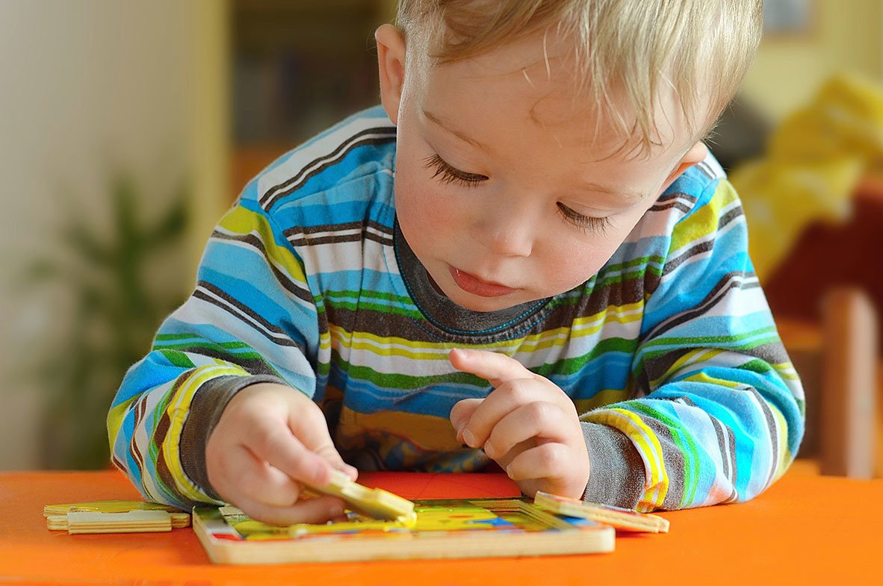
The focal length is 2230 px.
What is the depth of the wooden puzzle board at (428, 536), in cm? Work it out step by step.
Edges: (197, 539), (614, 528)
Real size: about 16.4 cm
Apparent size = sqrt((614 - 197)^2 + (539 - 528)^2) = 417 px
Depth = focal length * real size / apparent size = 2230 * 16.4 / 417 = 87.7 cm
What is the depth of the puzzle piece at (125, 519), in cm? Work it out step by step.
Edges: (44, 518), (189, 515)
Real size: about 6.0 cm
Apparent size = sqrt((189 - 44)^2 + (518 - 515)^2) = 145 px
Depth = focal length * real size / apparent size = 2230 * 6.0 / 145 = 92.3 cm
